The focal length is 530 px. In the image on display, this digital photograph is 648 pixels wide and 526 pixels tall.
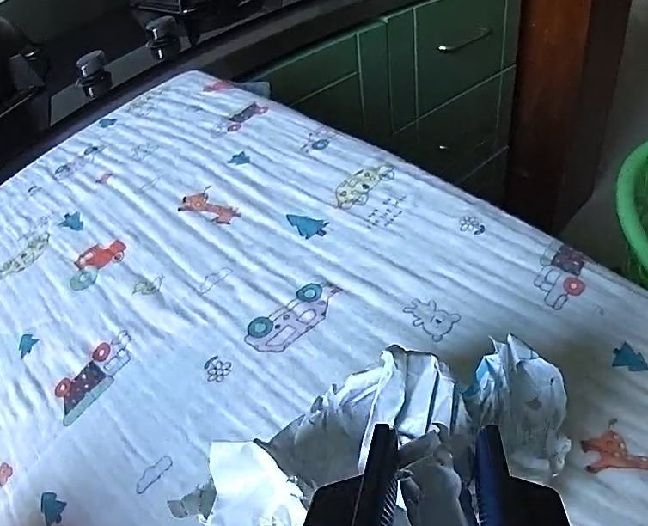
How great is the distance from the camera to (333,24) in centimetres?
67.7

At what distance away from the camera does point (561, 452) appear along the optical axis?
0.504 ft

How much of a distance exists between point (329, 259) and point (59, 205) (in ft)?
0.79

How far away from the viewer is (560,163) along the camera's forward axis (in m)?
1.16

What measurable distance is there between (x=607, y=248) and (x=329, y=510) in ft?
4.66

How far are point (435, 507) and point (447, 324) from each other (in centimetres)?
14.4

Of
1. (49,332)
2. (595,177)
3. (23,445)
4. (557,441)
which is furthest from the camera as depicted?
(595,177)

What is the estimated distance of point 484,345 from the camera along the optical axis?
23.8 centimetres

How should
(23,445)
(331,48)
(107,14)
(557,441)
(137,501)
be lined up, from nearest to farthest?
(557,441) < (137,501) < (23,445) < (331,48) < (107,14)

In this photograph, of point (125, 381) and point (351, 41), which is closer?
point (125, 381)

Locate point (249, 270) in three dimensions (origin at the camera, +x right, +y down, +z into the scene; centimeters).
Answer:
(-4.2, 0.4, 29.9)

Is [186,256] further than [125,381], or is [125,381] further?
[186,256]

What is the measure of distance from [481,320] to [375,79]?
2.014 feet

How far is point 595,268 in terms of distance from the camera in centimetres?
26.0

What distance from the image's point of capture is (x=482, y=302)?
0.26 metres

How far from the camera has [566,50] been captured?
96.9cm

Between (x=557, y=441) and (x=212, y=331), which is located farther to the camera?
(x=212, y=331)

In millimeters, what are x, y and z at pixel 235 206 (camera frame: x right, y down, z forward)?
(-59, -37, 344)

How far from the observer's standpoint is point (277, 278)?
0.29 m

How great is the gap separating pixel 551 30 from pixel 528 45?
0.07m

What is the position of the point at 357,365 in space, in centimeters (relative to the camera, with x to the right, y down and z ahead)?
(1.5, 4.7, 24.1)

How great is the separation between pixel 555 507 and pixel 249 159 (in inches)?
13.28

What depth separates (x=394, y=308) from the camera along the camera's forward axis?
10.32 inches
